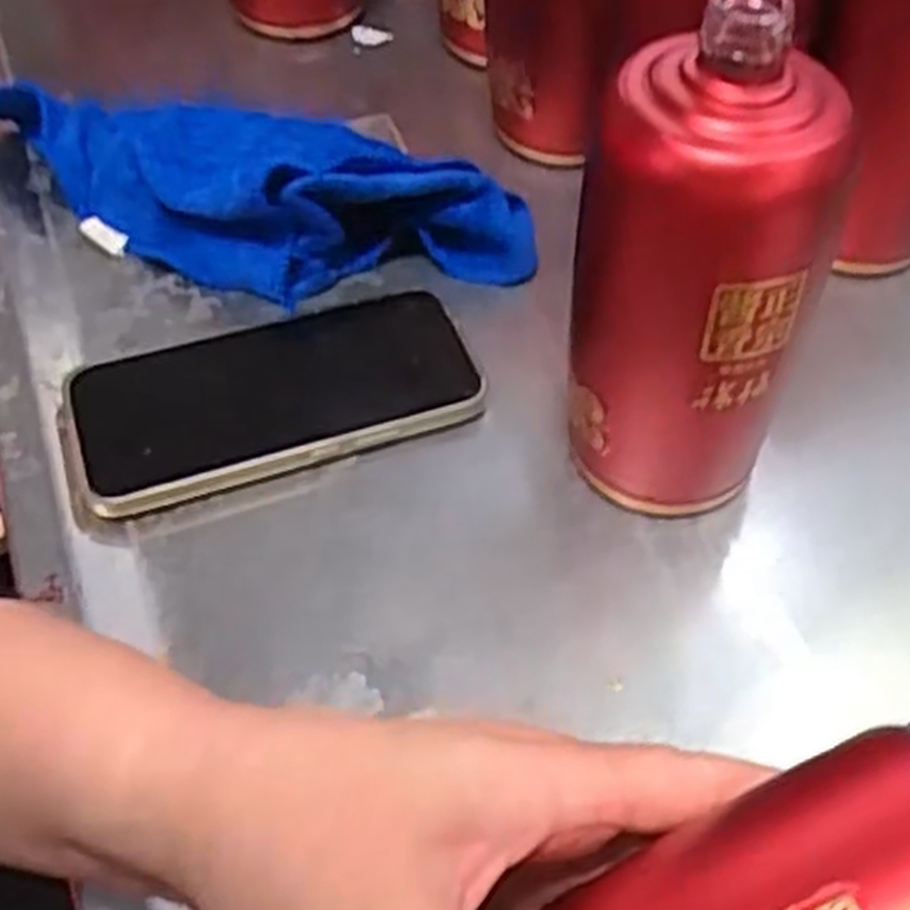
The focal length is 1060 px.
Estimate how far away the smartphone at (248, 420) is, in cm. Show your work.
Opposite edges: (66, 455), (469, 352)
Actual size across the line of sight ≈ 16.8 cm
Size in the image = √((469 − 66)² + (455 − 352)²) = 416 px
Depth = focal length × actual size / size in the image = 1060 × 16.8 / 416 = 42.8 cm
